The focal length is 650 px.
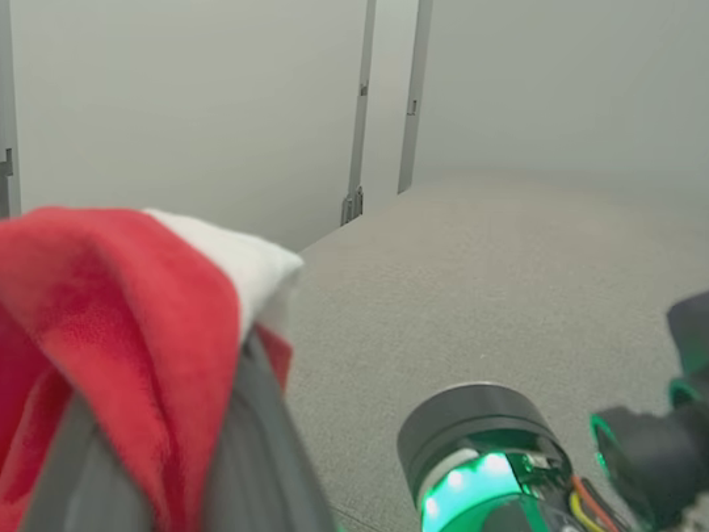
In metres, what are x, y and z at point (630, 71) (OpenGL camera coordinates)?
(0.496, 0.360, -1.295)

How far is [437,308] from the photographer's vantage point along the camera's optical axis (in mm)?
721

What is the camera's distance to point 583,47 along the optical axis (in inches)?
51.73

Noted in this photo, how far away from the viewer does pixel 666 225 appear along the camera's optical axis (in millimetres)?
1154

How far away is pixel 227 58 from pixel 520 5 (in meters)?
0.62

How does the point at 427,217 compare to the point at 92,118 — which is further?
the point at 427,217

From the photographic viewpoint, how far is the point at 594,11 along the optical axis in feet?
4.21

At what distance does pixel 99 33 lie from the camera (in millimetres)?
772

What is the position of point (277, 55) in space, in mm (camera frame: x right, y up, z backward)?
(-139, 398, -1194)

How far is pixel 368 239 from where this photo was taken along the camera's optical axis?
93.3 centimetres

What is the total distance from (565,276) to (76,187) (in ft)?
2.07

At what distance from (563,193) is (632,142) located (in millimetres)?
182

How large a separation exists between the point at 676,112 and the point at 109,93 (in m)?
1.01

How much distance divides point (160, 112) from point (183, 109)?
2.36 inches

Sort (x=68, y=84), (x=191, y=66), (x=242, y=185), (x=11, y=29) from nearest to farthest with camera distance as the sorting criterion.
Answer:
(x=11, y=29) < (x=68, y=84) < (x=191, y=66) < (x=242, y=185)

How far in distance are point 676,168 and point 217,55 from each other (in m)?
0.86

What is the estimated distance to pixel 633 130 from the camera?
1.33 m

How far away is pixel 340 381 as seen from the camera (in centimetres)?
57.8

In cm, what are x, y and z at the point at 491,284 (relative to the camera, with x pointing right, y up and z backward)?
(15.2, -1.9, -80.0)

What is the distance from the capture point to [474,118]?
145.2 centimetres

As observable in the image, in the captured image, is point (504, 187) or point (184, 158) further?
point (504, 187)

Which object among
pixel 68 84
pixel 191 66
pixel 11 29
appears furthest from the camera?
pixel 191 66

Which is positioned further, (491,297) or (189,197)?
(189,197)
